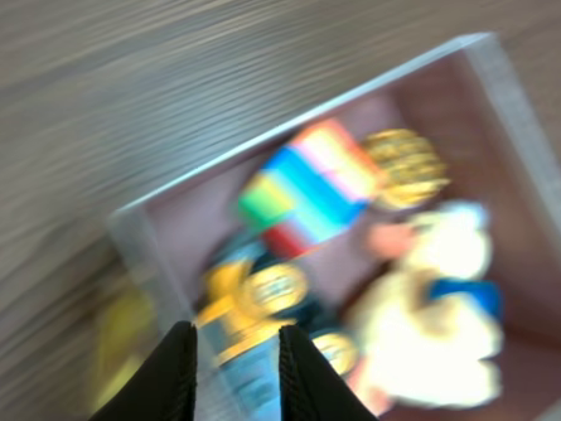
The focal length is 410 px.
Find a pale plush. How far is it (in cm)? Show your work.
Pixel: (427, 339)
Endpoints: (351, 312), (477, 304)
Span in pixels = √((477 - 351)² + (312 - 304)²) = 126 px
Real span ≈ 6.9 cm
Depth = focal length · real span / span in pixels = 410 · 6.9 / 126 = 22.5 cm
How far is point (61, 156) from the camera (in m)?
0.25
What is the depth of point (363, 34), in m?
0.29
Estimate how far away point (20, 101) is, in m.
0.25
